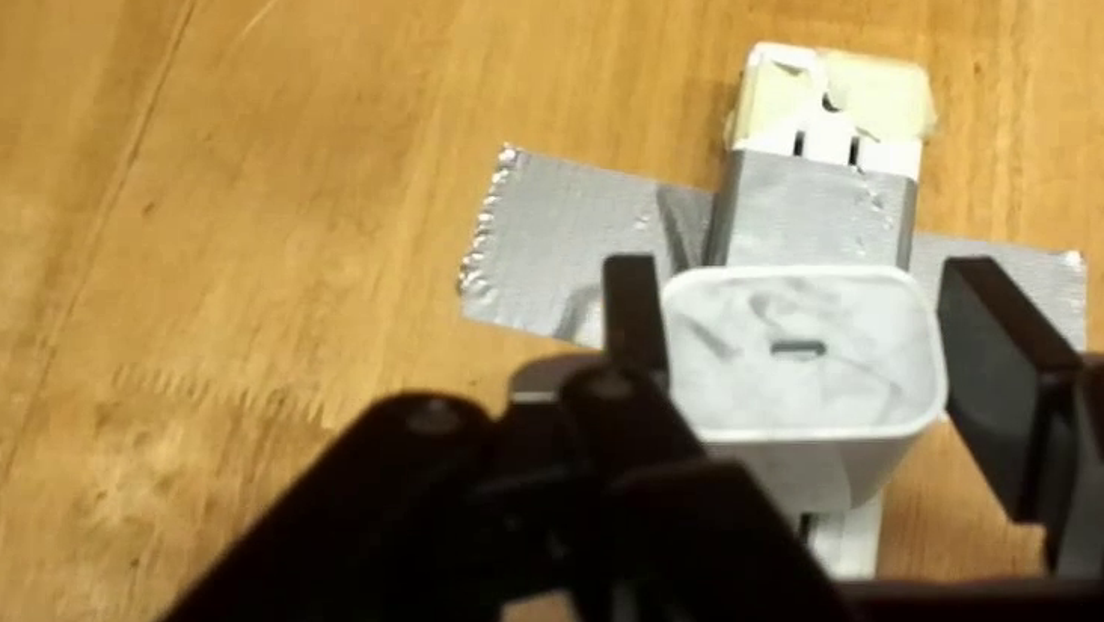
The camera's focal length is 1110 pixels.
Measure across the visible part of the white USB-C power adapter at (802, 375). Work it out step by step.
Actual size: about 3.9 cm
Edge pixels: (798, 265), (809, 513)
Size in the image = sqrt((809 - 798)^2 + (513 - 265)^2) = 248 px
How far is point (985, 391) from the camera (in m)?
0.15
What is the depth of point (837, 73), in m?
0.26
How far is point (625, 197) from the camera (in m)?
0.28
